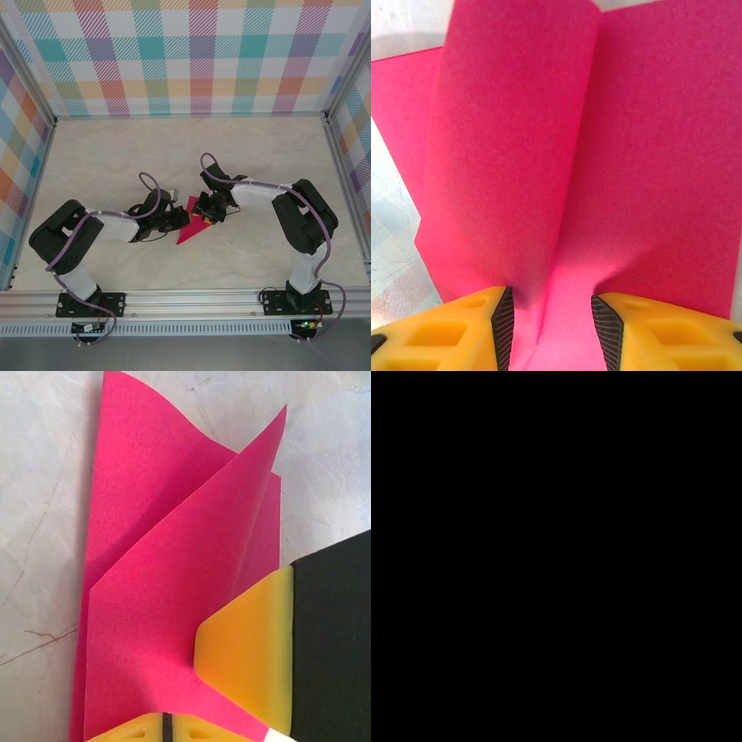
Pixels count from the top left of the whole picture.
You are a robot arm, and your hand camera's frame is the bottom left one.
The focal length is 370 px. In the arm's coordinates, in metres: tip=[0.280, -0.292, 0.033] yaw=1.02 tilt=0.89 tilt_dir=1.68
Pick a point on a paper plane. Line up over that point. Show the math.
Paper plane: at (163, 585)
Where the gripper would land: (168, 735)
Offset right in the picture ≈ 0.007 m
Offset up in the picture ≈ 0.038 m
Picture right, in the arm's axes = (cos(yaw), sin(yaw)) = (cos(1.02), sin(1.02)) = (0.523, 0.852)
Picture up, in the arm's axes = (-sin(yaw), cos(yaw)) = (-0.852, 0.523)
Move = offset right × picture right + offset up × picture up = 0.007 × (0.523, 0.852) + 0.038 × (-0.852, 0.523) = (-0.029, 0.026) m
Target = tip + move = (0.280, -0.292) + (-0.029, 0.026) = (0.251, -0.266) m
Distance to move = √((-0.029)² + 0.026²) = 0.039 m
Lined up already (within 0.02 m)? 0.039 ≥ 0.02, so no
